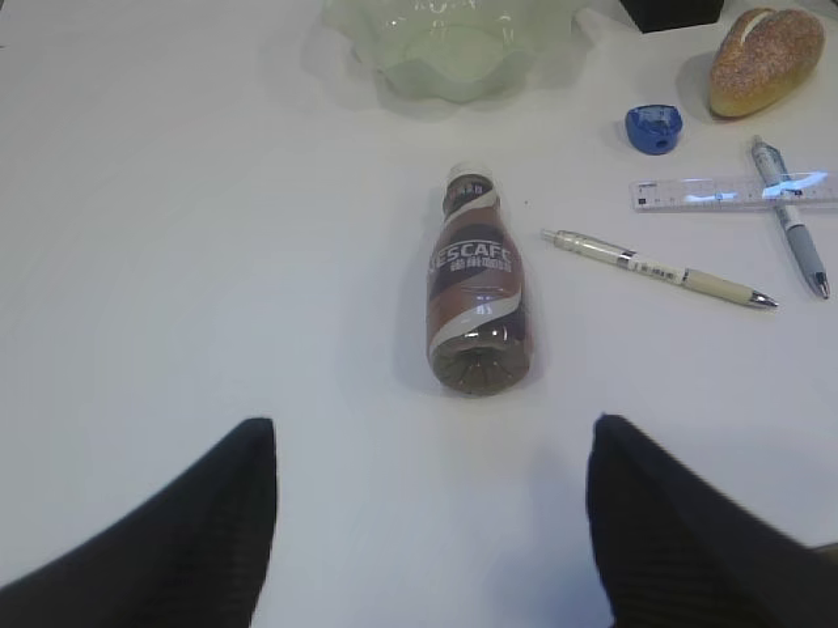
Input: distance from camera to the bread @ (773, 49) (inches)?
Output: Approximately 18.3 inches
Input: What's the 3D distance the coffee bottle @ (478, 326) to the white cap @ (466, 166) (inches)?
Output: Approximately 5.8 inches
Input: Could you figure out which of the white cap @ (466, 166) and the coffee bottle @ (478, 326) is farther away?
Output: The white cap
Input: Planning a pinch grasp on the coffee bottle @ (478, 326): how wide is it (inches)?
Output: Approximately 2.1 inches
